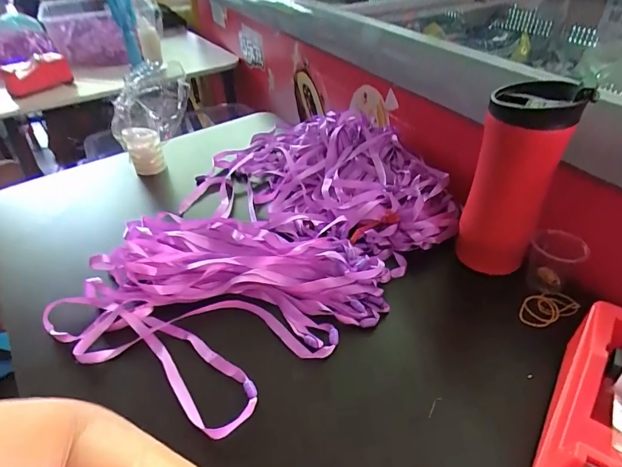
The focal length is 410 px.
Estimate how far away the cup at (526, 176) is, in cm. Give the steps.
Edge pixels: (559, 80), (471, 269)
Real size ≈ 20.3 cm
Size in the image = √((559 − 471)² + (269 − 80)²) = 208 px
Distance from the camera = focal length × real size / size in the image = 410 × 20.3 / 208 = 40.0 cm
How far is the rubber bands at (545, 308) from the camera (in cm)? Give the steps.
Edge pixels: (518, 310), (580, 308)
Real size ≈ 6.1 cm
Size in the image = √((580 − 518)² + (310 − 308)²) = 62 px
Distance from the camera = focal length × real size / size in the image = 410 × 6.1 / 62 = 40.3 cm
